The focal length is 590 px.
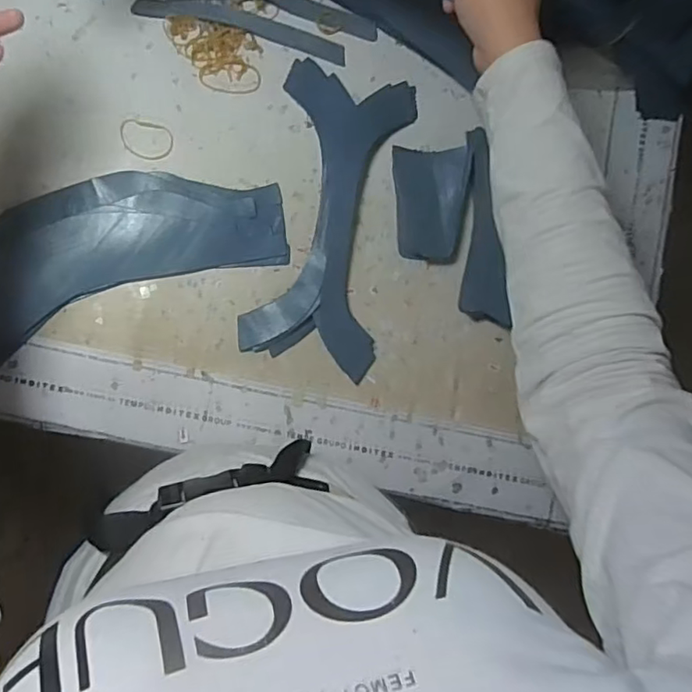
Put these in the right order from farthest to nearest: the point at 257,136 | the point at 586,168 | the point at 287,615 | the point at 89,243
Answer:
the point at 257,136, the point at 89,243, the point at 586,168, the point at 287,615

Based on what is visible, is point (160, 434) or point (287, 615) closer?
point (287, 615)

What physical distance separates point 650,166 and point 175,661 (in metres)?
0.567

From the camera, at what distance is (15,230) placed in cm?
44.4

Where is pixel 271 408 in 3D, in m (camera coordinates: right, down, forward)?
(-0.066, 0.049, 0.498)

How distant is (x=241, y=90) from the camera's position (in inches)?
19.20

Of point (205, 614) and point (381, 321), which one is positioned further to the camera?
point (381, 321)

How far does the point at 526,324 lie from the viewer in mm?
401

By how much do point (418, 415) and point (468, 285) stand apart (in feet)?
0.393

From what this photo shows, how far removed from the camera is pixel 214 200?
0.478 m

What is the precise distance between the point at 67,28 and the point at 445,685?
0.526m

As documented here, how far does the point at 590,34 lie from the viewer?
0.524 meters

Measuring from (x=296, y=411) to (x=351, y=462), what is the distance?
0.205 feet

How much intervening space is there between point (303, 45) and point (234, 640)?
46.7 cm

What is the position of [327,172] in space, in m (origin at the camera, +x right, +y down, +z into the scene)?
(-0.020, -0.154, 0.500)

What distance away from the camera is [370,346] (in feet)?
1.695

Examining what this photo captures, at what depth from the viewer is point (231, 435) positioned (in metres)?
0.487

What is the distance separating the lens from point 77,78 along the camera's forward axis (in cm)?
45.6

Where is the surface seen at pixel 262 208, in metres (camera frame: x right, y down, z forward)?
(-0.075, -0.121, 0.491)

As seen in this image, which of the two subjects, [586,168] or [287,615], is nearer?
[287,615]

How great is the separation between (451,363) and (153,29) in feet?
1.279

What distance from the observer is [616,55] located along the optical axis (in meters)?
0.534

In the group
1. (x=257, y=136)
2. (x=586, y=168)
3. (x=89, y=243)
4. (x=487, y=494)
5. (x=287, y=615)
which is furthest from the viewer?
(x=487, y=494)
